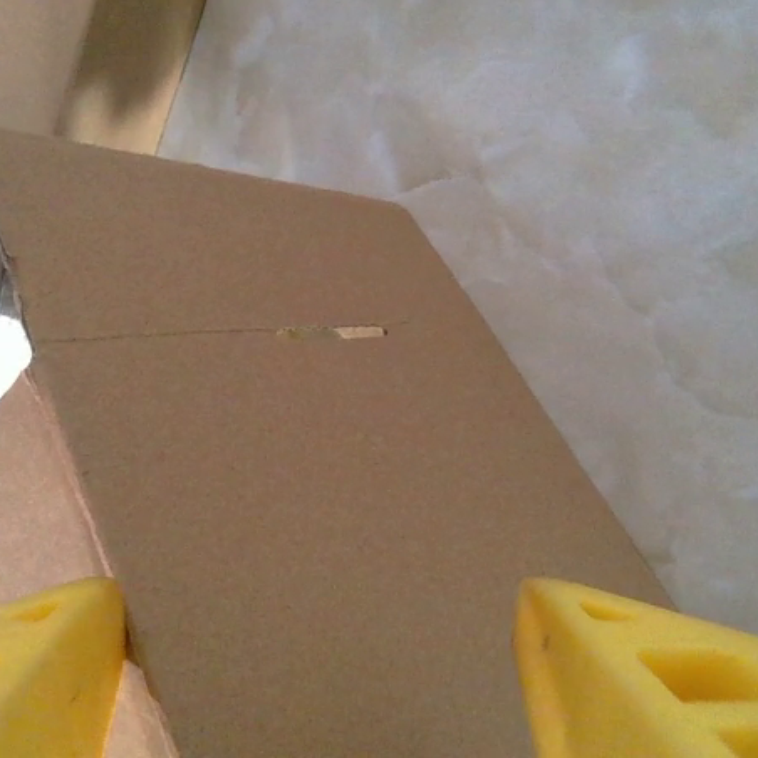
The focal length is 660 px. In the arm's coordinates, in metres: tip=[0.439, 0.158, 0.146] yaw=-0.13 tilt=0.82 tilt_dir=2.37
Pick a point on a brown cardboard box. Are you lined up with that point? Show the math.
Brown cardboard box: at (69, 46)
Going straight down, the gripper lands at: (603, 484)
Gap right in the image ≈ -0.198 m
Gap up in the image ≈ 0.169 m
Image right, in the arm's axes = (cos(yaw), sin(yaw)) = (cos(-0.13), sin(-0.13)) = (0.992, -0.130)
Image up, in the arm's axes = (-sin(yaw), cos(yaw)) = (0.130, 0.992)
Move = gap right · image right + gap up · image up = -0.198 · (0.992, -0.130) + 0.169 · (0.130, 0.992) = (-0.174, 0.193) m
Goal = tip + move = (0.439, 0.158) + (-0.174, 0.193) = (0.265, 0.351) m
Distance to move = √((-0.174)² + 0.193²) = 0.260 m
Lined up (within 0.02 m)? 0.260 ≥ 0.02, so no
